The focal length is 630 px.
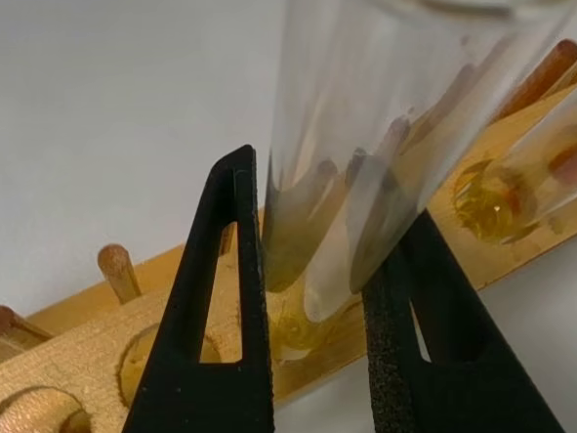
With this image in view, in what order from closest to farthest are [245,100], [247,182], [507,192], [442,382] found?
[442,382]
[247,182]
[507,192]
[245,100]

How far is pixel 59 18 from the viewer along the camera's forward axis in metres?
0.26

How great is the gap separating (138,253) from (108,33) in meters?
0.10

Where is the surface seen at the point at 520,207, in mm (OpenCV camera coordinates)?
(56, -2, 156)

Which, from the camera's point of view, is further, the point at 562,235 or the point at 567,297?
the point at 567,297

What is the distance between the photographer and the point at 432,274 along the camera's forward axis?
9.8 centimetres

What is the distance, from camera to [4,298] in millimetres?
219

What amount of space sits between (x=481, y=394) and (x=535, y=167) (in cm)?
9.0

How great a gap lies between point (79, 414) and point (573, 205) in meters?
0.13

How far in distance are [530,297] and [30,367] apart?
18.5cm

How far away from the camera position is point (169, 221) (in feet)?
0.78

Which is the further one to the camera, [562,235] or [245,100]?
[245,100]

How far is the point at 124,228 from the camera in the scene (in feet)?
0.77

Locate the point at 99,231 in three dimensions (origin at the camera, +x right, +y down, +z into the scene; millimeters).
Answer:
(-71, 5, 232)

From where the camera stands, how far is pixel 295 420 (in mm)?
218

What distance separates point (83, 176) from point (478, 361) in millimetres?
190

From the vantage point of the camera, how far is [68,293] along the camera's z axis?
0.22 metres

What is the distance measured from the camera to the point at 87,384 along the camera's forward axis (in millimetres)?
131

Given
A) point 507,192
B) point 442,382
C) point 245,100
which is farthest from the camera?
point 245,100

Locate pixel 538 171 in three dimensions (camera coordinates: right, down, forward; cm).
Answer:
(5.9, -1.1, 15.3)

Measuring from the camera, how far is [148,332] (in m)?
0.14

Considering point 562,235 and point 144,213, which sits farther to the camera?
point 144,213

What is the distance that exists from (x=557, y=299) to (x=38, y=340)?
0.19 m
